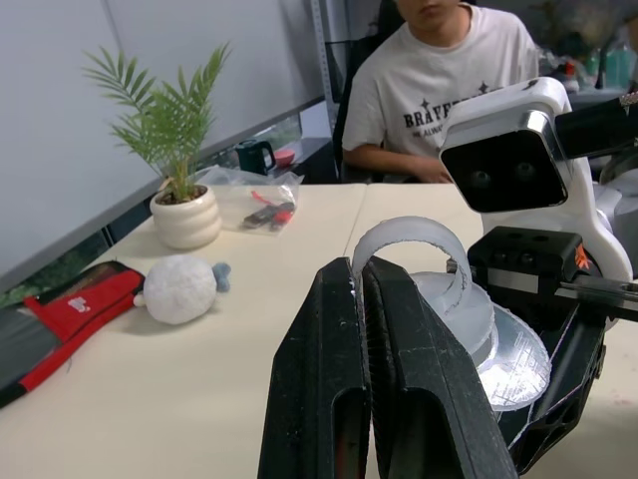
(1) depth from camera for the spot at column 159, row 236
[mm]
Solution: The camera is 593mm from the spot at column 159, row 236.
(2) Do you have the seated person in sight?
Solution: yes
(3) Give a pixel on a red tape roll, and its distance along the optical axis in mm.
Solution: I can't see the red tape roll here.
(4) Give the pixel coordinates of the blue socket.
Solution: This photo doesn't show any blue socket.
